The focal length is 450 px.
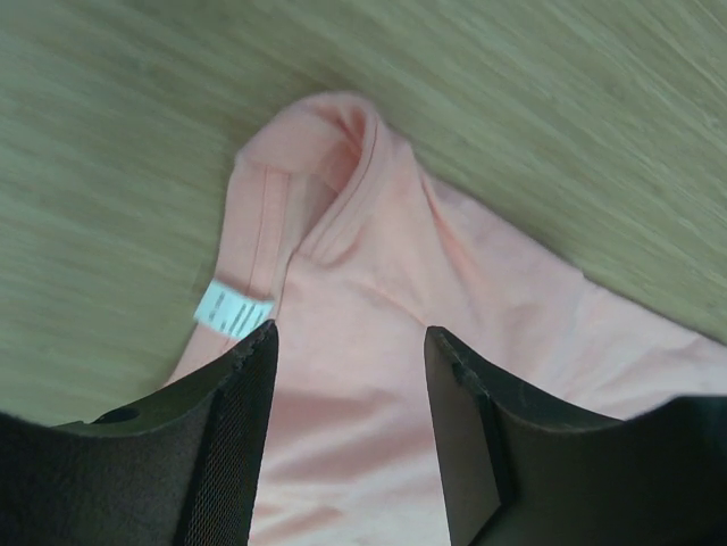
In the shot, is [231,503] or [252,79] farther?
[252,79]

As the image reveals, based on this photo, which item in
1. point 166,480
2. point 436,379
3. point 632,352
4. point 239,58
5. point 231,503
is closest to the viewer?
point 166,480

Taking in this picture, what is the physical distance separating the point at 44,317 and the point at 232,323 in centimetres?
8.8

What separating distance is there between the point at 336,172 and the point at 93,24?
0.111 meters

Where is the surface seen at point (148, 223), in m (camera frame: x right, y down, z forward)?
(-0.100, -0.024, 0.205)

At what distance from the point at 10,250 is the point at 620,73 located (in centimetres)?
30.5

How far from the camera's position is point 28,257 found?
0.653 feet

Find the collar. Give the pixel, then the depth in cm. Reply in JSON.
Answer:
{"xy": [328, 170], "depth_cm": 21.0}

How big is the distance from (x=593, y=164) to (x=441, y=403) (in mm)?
190

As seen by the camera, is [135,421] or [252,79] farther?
[252,79]

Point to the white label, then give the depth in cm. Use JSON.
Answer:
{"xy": [233, 309], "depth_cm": 22.0}

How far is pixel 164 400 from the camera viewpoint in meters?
0.083

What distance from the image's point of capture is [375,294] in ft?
0.791

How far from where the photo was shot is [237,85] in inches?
7.49

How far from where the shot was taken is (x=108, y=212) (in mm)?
199

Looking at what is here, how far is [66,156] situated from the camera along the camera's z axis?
0.186 meters

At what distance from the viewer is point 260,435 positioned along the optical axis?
0.118m

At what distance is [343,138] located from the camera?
19.5 centimetres

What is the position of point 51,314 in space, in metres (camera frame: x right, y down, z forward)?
(-0.150, 0.019, 0.211)
